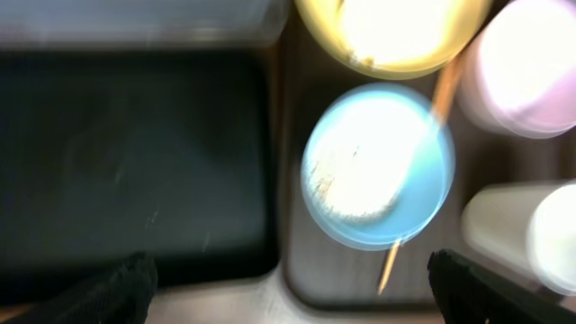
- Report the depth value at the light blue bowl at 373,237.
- 24.9 cm from the camera.
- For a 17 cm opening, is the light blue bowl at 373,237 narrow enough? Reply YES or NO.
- YES.
